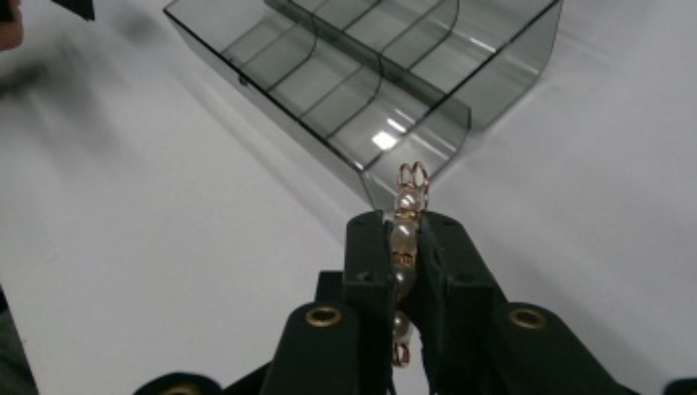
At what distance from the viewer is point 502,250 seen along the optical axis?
18.6cm

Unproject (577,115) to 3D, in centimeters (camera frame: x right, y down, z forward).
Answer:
(11.0, -3.9, 20.9)

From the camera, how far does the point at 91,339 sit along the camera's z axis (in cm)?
21.6

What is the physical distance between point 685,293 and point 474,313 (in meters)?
0.139

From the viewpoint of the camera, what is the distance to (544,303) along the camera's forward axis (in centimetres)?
17.1

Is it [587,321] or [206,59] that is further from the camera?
[206,59]

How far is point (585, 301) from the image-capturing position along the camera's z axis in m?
0.168

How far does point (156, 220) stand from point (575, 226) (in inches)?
8.33

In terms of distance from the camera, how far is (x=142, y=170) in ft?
0.872

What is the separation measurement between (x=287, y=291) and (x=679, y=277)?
16.1cm

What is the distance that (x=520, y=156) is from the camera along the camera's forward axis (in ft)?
0.676

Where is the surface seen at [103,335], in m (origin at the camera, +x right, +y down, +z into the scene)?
(-0.122, 0.069, 0.215)

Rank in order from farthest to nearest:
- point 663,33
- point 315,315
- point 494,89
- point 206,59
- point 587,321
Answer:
point 206,59 > point 663,33 > point 494,89 > point 587,321 > point 315,315

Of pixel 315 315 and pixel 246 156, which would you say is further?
pixel 246 156

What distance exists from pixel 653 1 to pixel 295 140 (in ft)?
0.673

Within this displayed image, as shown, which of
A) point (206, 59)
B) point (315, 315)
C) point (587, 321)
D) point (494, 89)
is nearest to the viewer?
point (315, 315)

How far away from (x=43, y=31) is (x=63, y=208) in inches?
8.15

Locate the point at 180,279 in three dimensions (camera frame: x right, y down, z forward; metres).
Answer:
(-0.085, 0.041, 0.220)

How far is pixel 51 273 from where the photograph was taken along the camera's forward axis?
0.798 feet

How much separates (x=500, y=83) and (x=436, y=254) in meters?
0.141

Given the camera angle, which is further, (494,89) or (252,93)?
(252,93)

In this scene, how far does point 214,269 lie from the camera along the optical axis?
218 millimetres

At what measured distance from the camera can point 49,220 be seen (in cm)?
26.5
